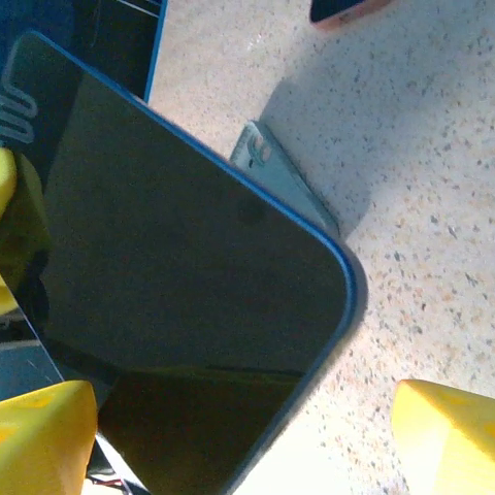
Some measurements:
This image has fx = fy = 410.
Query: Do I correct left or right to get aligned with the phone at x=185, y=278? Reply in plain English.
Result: For the phone at x=185, y=278, it's left.
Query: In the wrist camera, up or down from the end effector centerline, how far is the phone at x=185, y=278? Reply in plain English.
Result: Approximately 1.1 inches up.
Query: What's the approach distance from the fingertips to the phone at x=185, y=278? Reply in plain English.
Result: It's 0.3 inches.
